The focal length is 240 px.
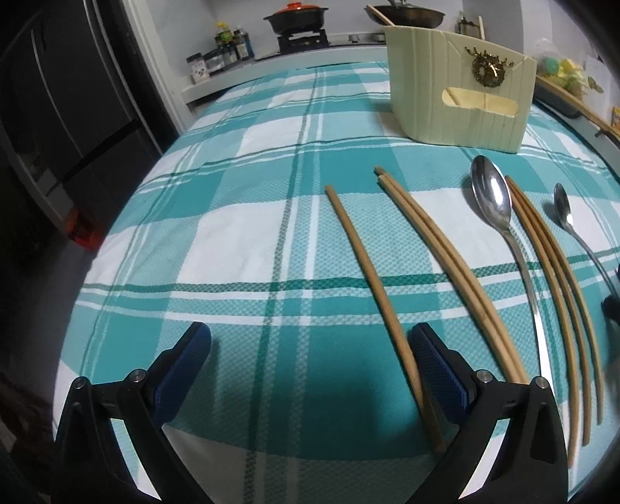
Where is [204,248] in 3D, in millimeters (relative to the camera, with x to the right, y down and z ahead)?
(-80, -6, 173)

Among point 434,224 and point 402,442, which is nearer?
point 402,442

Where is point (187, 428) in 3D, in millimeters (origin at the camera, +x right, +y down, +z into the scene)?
(-67, 95, 95)

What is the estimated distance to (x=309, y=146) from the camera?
23.3 centimetres

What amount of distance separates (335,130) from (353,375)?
248 millimetres

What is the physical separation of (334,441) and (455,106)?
269 mm

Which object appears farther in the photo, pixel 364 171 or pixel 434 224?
pixel 364 171

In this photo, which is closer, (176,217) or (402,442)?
(402,442)

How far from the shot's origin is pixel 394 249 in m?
0.14

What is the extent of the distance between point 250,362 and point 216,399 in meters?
0.03

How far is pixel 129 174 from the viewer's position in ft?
2.42

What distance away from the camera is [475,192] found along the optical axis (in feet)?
0.46

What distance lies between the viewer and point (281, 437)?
89mm

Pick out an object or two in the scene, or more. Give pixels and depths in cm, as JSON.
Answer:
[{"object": "cream utensil holder", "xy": [461, 96], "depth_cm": 15.3}, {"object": "teal plaid tablecloth", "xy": [232, 232], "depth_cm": 17.6}]

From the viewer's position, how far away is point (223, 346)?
124 millimetres

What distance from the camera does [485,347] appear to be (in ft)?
0.30

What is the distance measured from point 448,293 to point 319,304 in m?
0.07

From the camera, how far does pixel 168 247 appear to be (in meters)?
0.18
